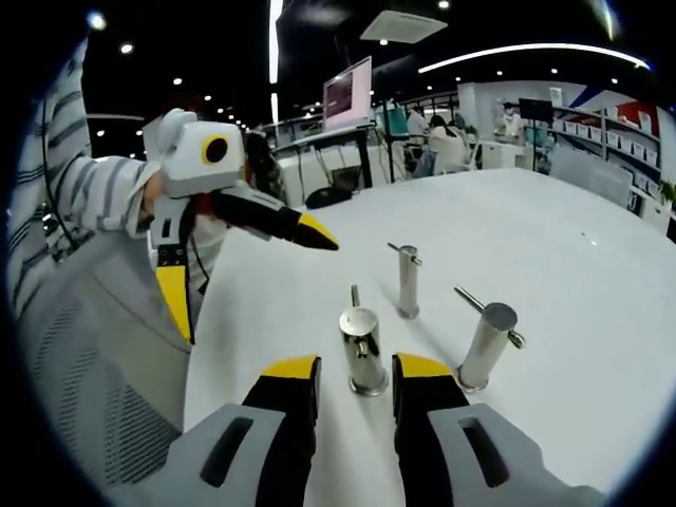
depth order pixel (483, 162) vs pixel (457, 327) - farther:
pixel (483, 162)
camera depth of pixel (470, 249):
26 cm
3D distance between pixel (204, 164) and pixel (290, 138):
521 cm
depth reading for pixel (290, 138):
448 cm
dist pixel (518, 254) to pixel (457, 327):
16 cm
proximity winner pixel (518, 254) vs pixel (205, 387):
pixel (205, 387)
pixel (204, 164) z distance from camera:
15 cm
